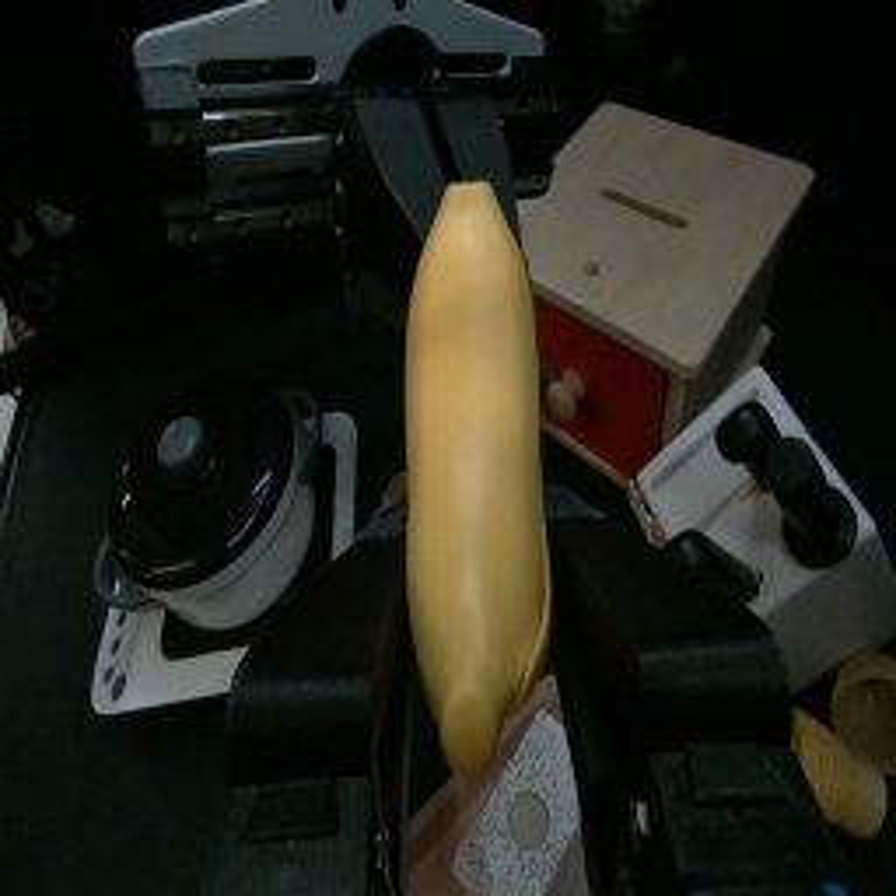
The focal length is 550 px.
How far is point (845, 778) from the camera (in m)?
0.243
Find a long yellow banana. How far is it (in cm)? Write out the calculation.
Location: (474, 456)
Edge pixels: (407, 479), (540, 479)
Size in the image = 540 − 407 = 133 px
Physical size ≈ 2.4 cm
Depth = focal length × physical size ÷ size in the image = 550 × 2.4 ÷ 133 = 9.9 cm
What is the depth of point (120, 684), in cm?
32.9
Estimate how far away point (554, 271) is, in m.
0.311
